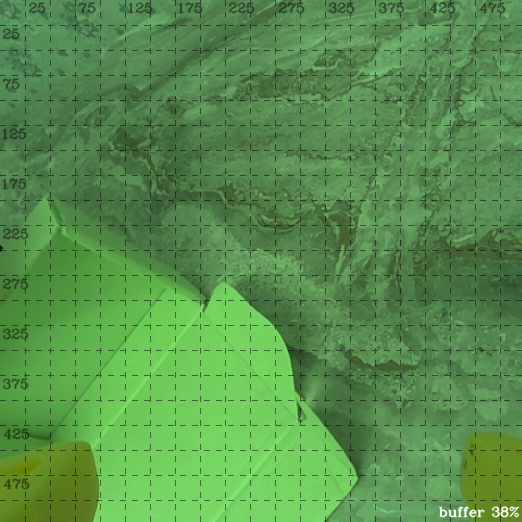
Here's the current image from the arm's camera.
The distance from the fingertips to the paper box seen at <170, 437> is 20 cm.
